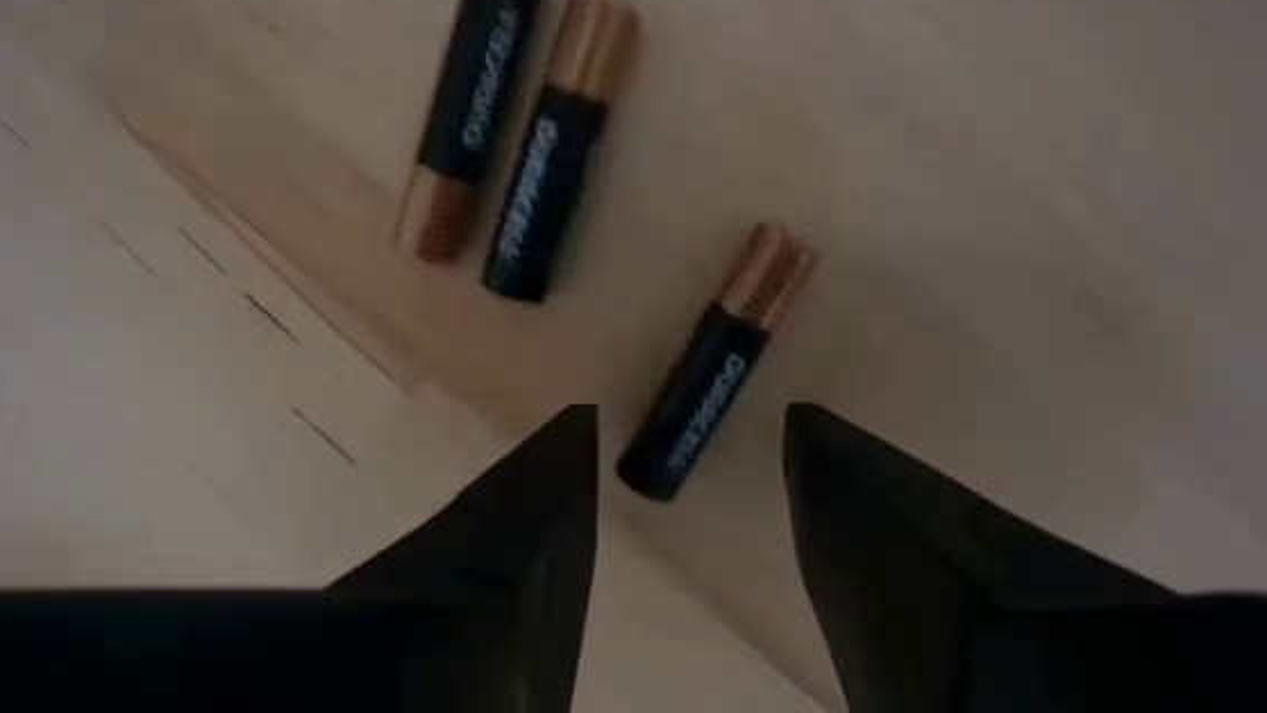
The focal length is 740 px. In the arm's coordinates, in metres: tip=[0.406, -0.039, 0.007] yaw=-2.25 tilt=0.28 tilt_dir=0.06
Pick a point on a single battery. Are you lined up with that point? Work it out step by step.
Single battery: pixel (709, 359)
Going straight down, the gripper lands at: (686, 439)
Offset right in the image ≈ 0.004 m
Offset up in the image ≈ 0.014 m
Image right, in the arm's axes = (cos(yaw), sin(yaw)) = (cos(-2.25), sin(-2.25)) = (-0.628, -0.778)
Image up, in the arm's axes = (-sin(yaw), cos(yaw)) = (0.778, -0.628)
Move = offset right × image right + offset up × image up = 0.004 × (-0.628, -0.778) + 0.014 × (0.778, -0.628) = (0.008, -0.012) m
Goal = tip + move = (0.406, -0.039) + (0.008, -0.012) = (0.414, -0.051) m
Distance to move = √(0.008² + (-0.012)²) = 0.014 m
Lined up (within 0.02 m)? 0.014 < 0.02, so yes
